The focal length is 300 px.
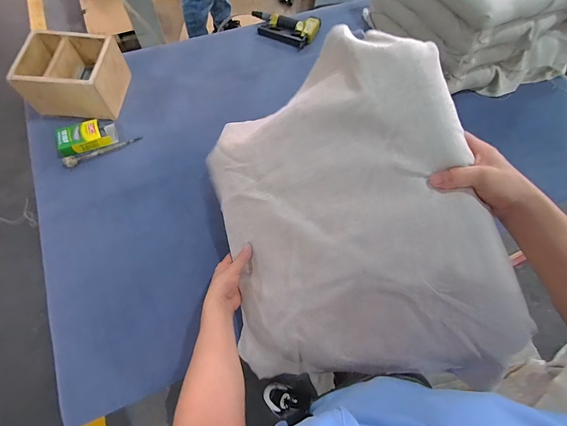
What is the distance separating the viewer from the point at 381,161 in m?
0.454

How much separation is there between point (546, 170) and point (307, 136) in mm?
954

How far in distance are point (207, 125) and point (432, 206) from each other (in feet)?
2.210

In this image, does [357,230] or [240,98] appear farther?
[240,98]

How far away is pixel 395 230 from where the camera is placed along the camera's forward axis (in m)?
0.459

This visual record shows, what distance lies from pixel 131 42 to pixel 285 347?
7.254 feet

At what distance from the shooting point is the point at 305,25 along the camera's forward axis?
1025 millimetres

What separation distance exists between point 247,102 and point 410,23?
0.578 metres

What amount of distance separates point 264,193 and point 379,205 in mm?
228

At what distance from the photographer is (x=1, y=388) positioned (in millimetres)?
1320

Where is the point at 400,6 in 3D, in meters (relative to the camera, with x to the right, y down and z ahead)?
(0.367, -0.648, 0.939)

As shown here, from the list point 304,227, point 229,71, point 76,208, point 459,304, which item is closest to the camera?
point 459,304

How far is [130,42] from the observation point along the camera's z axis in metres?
1.989

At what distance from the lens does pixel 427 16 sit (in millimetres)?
882

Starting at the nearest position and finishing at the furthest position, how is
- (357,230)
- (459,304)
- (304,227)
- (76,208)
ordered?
(459,304) → (357,230) → (304,227) → (76,208)

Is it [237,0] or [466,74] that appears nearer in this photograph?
[466,74]

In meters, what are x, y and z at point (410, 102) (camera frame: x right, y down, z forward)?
(0.181, -0.156, 0.425)

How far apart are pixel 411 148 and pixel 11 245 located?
6.258 feet

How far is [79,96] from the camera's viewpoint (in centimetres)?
77.8

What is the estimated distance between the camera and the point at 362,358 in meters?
0.518

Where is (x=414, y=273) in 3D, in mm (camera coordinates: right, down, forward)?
(197, 91, 448)

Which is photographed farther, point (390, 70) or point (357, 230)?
point (357, 230)

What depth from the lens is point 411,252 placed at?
448 millimetres
